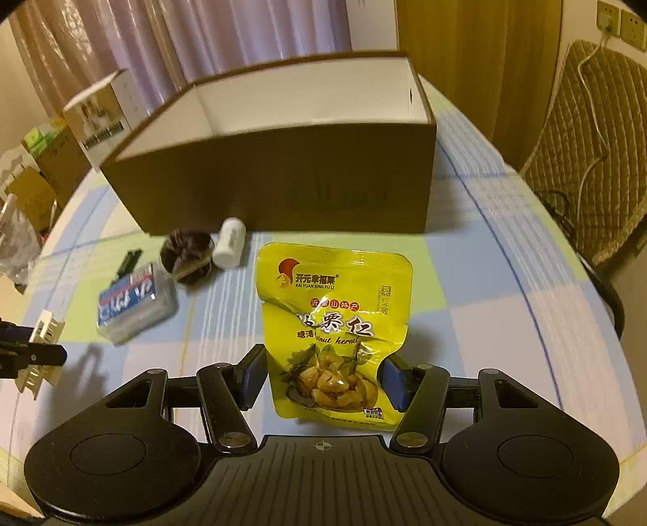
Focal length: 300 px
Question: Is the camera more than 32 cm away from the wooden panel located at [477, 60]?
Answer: Yes

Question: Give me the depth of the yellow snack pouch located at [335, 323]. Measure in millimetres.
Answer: 139

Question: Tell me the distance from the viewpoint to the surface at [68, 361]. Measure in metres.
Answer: 0.248

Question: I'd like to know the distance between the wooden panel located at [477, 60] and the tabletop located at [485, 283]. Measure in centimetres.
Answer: 69.8

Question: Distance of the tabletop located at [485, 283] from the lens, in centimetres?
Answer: 23.5

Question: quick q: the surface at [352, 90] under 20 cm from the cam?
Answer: No

